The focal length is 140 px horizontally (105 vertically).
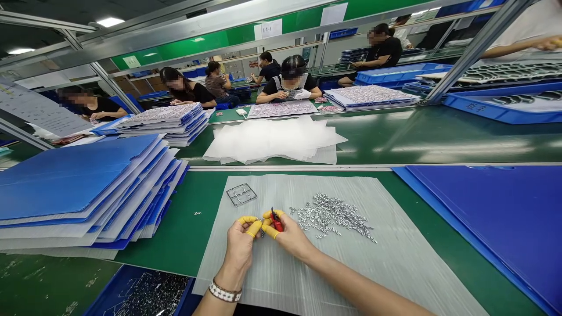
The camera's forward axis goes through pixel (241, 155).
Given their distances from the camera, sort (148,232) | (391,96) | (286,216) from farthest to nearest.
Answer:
(391,96) > (148,232) > (286,216)

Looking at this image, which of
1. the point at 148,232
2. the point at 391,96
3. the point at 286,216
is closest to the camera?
the point at 286,216

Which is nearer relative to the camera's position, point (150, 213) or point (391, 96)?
point (150, 213)

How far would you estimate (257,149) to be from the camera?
0.680 metres

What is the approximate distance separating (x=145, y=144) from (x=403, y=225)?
0.785 meters

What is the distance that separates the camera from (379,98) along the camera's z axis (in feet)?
2.925

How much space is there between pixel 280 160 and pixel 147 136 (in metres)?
0.553

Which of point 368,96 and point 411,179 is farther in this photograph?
point 368,96

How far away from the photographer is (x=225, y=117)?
4.084ft

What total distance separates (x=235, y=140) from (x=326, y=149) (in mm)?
450

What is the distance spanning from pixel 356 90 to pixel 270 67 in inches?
65.55

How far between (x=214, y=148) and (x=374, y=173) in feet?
2.221

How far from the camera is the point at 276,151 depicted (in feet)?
2.106

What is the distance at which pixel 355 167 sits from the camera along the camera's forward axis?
520 mm

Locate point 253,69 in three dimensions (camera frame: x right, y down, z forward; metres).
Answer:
(0.382, -3.608, 4.319)

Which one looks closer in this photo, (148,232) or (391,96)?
(148,232)

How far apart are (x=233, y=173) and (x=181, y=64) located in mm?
3620

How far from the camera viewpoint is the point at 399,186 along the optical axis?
0.427 meters

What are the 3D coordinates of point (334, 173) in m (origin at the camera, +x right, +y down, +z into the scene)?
(0.348, 0.087, 0.511)

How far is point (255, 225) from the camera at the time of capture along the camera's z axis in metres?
0.309

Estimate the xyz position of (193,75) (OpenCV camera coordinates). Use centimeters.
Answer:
(-163.8, -366.5, 466.4)

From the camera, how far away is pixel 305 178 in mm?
506

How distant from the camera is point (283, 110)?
106.6 centimetres
